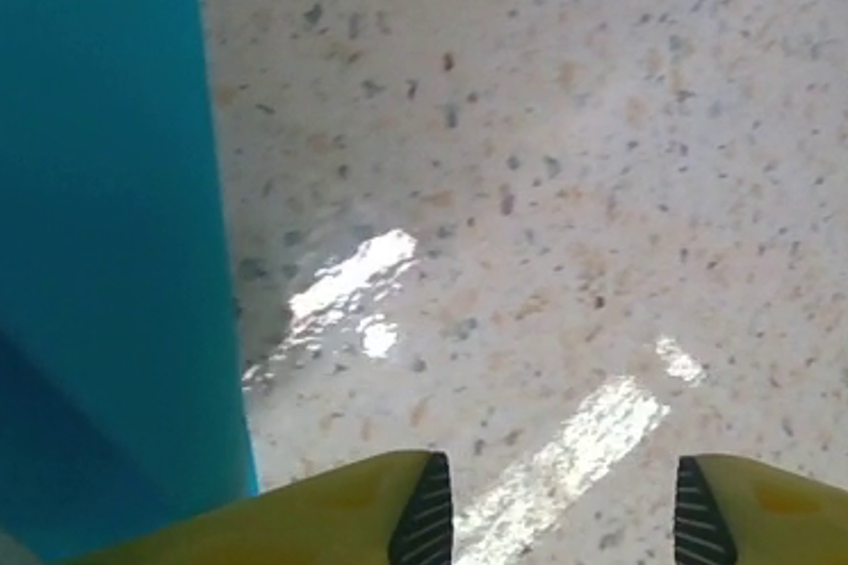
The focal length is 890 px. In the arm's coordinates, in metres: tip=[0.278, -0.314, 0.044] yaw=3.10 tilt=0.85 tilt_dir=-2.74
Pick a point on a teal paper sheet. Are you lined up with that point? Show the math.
Teal paper sheet: at (17, 112)
Spot straight below the gripper: (381, 400)
Error right in the image: about -0.040 m
Error up in the image: about 0.040 m
Image right, in the arm's axes = (cos(yaw), sin(yaw)) = (cos(3.10), sin(3.10)) = (-0.999, 0.042)
Image up, in the arm's axes = (-sin(yaw), cos(yaw)) = (-0.042, -0.999)
Move = error right * image right + error up * image up = -0.040 * (-0.999, 0.042) + 0.040 * (-0.042, -0.999) = (0.038, -0.042) m
New position = tip + move = (0.278, -0.314) + (0.038, -0.042) = (0.316, -0.356) m
Distance to move = sqrt(0.038^2 + (-0.042)^2) = 0.057 m
Lined up (within 0.02 m)? 0.057 >= 0.02, so no
